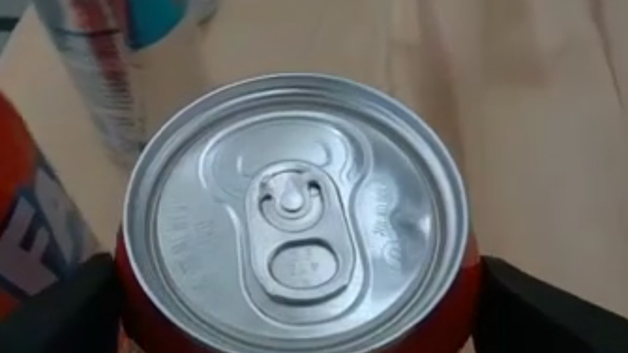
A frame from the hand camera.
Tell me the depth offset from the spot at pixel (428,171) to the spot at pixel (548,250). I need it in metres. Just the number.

0.289

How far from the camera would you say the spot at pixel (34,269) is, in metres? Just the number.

0.143

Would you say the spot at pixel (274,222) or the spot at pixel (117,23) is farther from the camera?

spot at pixel (117,23)

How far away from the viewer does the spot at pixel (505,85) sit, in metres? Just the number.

0.471

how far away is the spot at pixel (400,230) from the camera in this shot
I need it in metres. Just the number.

0.094

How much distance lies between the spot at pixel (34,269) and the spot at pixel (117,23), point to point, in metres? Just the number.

0.089

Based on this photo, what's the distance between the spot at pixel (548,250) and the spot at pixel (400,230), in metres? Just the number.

0.325

